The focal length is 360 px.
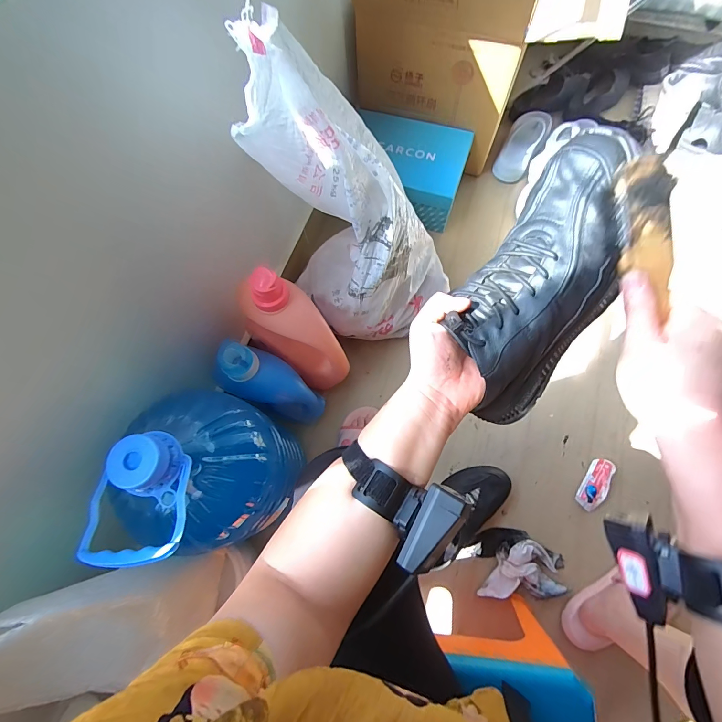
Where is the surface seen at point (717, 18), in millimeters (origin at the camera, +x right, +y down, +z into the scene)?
(1127, -1080, 1131)

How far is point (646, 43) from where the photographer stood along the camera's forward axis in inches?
45.99

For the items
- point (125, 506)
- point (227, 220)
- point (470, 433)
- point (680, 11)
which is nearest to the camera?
point (125, 506)

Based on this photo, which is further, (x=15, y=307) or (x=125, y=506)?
(x=125, y=506)

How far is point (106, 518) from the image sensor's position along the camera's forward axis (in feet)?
1.563

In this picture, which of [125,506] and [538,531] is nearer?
[125,506]

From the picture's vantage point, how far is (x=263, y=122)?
378 millimetres

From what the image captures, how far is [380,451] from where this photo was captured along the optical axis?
0.306 meters

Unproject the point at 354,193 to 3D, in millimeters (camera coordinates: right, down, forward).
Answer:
(-10, -235, 504)

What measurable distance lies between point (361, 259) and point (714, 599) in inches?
22.41

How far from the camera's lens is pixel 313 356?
2.389 ft

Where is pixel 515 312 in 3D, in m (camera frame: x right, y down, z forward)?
(0.129, -0.041, 0.299)

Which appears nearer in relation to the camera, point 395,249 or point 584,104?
point 395,249

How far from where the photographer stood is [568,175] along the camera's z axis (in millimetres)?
289

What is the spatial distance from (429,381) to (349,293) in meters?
0.417

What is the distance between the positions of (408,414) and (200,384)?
2.013 ft

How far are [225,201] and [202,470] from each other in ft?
1.759

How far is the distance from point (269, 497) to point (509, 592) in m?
0.525

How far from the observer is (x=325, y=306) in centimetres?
79.3

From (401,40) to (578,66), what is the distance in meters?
0.817

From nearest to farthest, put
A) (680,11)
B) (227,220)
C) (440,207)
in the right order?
(227,220) < (440,207) < (680,11)

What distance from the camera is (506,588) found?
706mm

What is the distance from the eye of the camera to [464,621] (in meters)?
0.722
